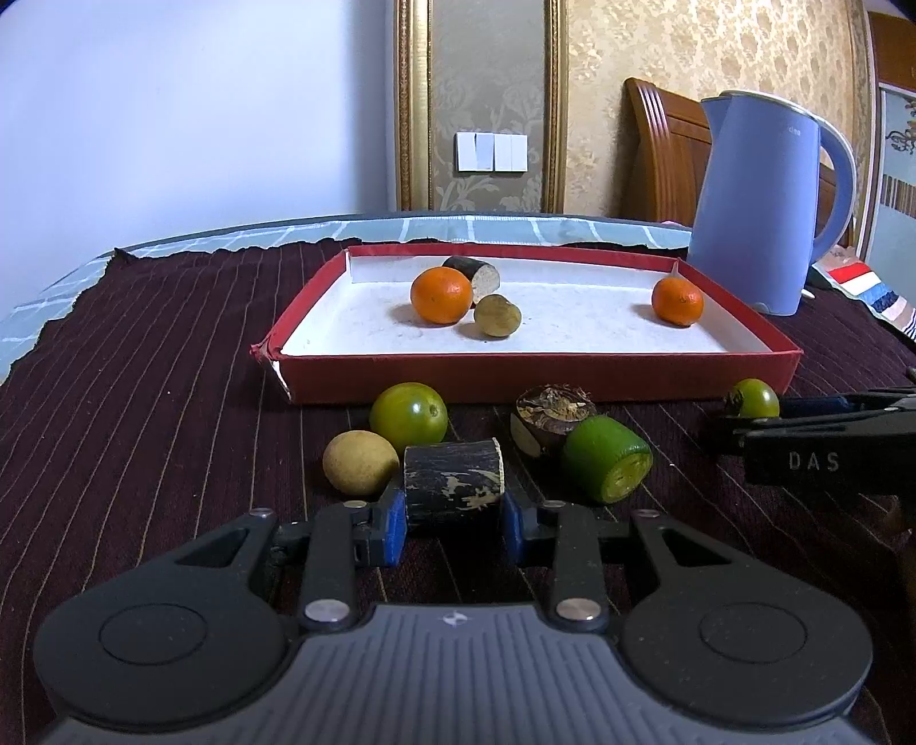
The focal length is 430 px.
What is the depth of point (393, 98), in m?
0.757
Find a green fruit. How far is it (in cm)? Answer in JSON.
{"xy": [408, 412], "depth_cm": 17.9}
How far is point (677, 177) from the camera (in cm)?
97.3
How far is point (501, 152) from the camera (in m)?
0.871
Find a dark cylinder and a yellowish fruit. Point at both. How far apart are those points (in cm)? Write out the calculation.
Dark cylinder: pixel (451, 483), depth ≈ 13.7 cm
Yellowish fruit: pixel (360, 463), depth ≈ 16.0 cm
Difference across the image ≈ 3.5 cm
Depth difference = 16.0 - 13.7 = 2.3 cm
Distance = √(difference across the image² + depth difference²) = √(3.5² + 2.3²) = 4.2 cm
